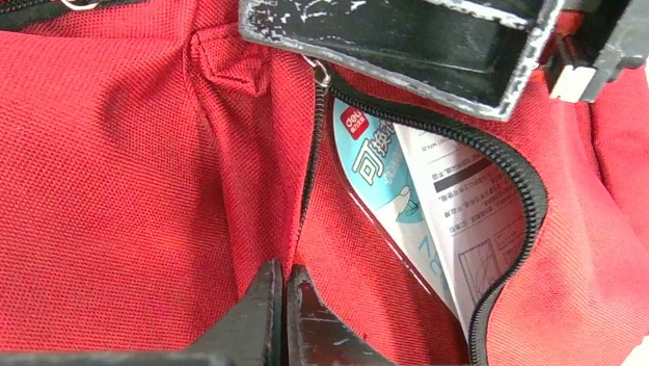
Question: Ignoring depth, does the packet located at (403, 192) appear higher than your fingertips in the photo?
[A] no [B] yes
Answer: B

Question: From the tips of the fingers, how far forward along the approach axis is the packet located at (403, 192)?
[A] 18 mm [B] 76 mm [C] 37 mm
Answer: C

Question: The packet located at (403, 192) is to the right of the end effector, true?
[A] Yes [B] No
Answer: A

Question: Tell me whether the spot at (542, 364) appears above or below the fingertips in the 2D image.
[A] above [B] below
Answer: B

